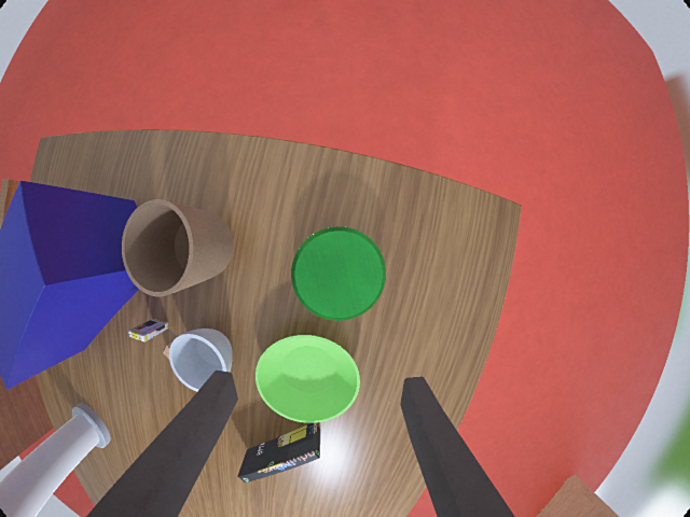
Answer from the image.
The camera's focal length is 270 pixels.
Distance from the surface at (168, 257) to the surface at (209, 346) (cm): 10.6
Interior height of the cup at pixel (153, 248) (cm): 8.1
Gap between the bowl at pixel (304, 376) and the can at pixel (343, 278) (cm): 1.8
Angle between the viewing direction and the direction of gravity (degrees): 5
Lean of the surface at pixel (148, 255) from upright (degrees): 1
